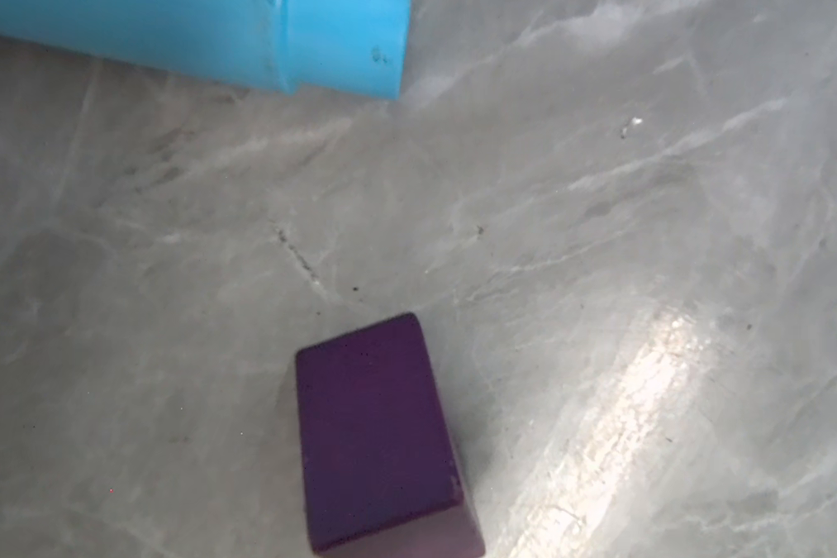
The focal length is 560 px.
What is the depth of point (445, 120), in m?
0.12
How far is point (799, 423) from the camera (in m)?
0.14
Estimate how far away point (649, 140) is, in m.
0.12
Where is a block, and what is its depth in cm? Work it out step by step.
Pixel: (377, 442)
Edges: (304, 478), (449, 436)
Span in the image = sqrt((449 - 304)**2 + (478 - 436)**2) = 151 px
True span ~ 2.9 cm
Distance = focal length * true span / span in the image = 560 * 2.9 / 151 = 10.8 cm
